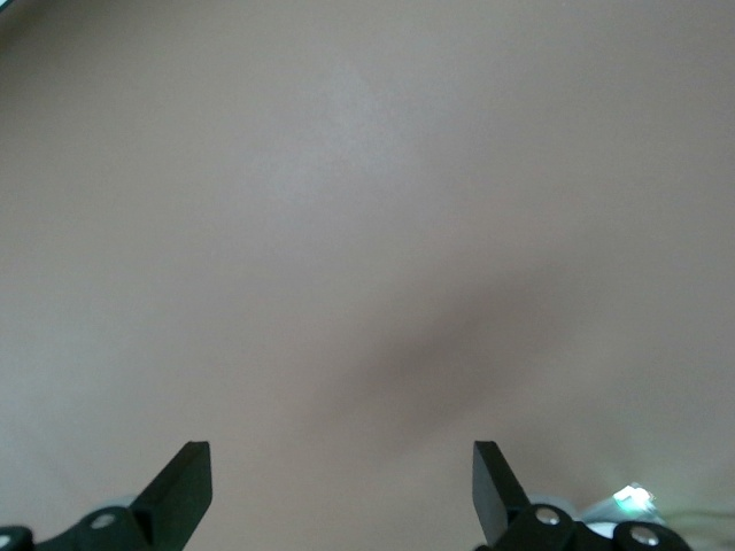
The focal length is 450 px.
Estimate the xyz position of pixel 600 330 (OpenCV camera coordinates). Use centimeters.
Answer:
(27.4, 5.9, 53.0)

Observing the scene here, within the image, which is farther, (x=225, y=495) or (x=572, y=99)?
(x=225, y=495)

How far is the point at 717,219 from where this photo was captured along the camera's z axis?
1.605ft

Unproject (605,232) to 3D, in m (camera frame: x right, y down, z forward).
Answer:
(0.265, -0.054, 0.500)

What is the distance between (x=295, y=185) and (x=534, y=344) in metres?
0.338

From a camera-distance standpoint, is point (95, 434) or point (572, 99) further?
point (95, 434)

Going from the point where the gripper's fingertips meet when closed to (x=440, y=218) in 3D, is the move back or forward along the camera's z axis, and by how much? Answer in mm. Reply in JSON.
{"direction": "forward", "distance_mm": 339}

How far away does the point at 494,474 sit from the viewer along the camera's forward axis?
12.9cm

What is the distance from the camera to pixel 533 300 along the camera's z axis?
0.523 metres

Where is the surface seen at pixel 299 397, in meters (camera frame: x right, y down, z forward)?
(-0.090, 0.146, 0.555)

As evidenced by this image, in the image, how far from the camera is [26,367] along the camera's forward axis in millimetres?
555

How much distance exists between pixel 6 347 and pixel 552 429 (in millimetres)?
692

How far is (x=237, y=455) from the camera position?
0.571 meters

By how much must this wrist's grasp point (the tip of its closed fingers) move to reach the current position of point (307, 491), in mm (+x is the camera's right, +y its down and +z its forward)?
(-73, 215, 417)

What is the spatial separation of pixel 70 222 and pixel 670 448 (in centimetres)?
78.3

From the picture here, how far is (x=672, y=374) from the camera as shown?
0.540 metres

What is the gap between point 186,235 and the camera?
0.512 m

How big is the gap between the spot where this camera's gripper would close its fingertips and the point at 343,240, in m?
0.365

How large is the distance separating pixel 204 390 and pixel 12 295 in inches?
10.17

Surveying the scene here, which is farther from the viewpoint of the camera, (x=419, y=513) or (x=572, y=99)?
(x=419, y=513)

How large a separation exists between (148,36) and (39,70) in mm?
131

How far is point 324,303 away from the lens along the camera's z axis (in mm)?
530

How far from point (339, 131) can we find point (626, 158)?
312 mm

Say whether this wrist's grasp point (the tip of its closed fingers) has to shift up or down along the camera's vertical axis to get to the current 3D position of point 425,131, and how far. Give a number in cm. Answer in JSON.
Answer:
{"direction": "up", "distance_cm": 22.3}

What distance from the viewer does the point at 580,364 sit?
540mm
